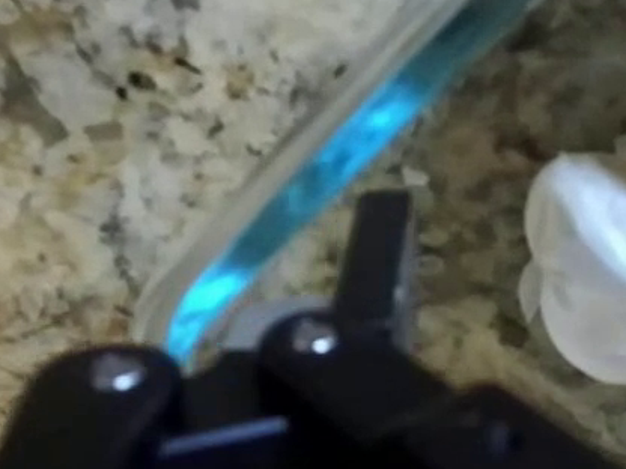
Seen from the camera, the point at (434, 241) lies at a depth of 8.2 in.
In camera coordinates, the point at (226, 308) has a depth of 8.9 in.
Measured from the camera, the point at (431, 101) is 7.6 in away.
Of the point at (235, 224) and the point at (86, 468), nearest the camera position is the point at (86, 468).
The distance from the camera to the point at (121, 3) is 7.7 in.
